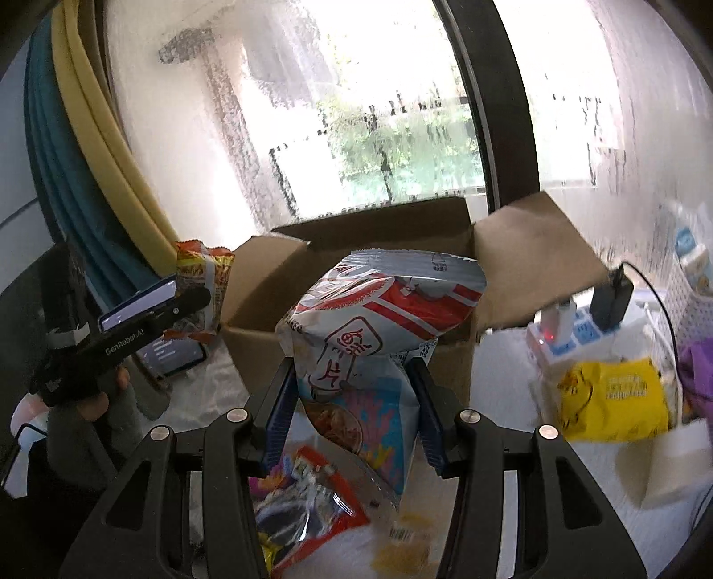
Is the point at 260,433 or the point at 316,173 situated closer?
the point at 260,433

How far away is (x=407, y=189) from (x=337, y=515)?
5.728 feet

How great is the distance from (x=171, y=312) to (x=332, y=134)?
5.665 feet

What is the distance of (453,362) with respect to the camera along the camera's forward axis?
18.4cm

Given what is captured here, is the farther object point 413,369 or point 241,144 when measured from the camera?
point 241,144

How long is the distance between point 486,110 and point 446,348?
29.3 centimetres

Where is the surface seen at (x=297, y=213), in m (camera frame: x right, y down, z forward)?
(-0.404, -0.573, 1.939)

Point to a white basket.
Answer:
(696,303)

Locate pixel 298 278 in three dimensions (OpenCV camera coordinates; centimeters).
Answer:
(-8.7, -2.1, 43.3)

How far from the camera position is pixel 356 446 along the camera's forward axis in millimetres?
89

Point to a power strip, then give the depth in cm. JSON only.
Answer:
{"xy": [571, 329], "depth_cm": 23.4}

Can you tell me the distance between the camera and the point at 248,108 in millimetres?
1433

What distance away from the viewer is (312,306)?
0.099 meters

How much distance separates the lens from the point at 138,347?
14.2cm

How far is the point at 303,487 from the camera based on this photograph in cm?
17.9

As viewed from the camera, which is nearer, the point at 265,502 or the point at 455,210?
the point at 265,502

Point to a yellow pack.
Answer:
(615, 396)

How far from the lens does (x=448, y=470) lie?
0.208 ft

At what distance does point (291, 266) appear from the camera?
0.425m

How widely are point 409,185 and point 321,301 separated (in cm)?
171.9
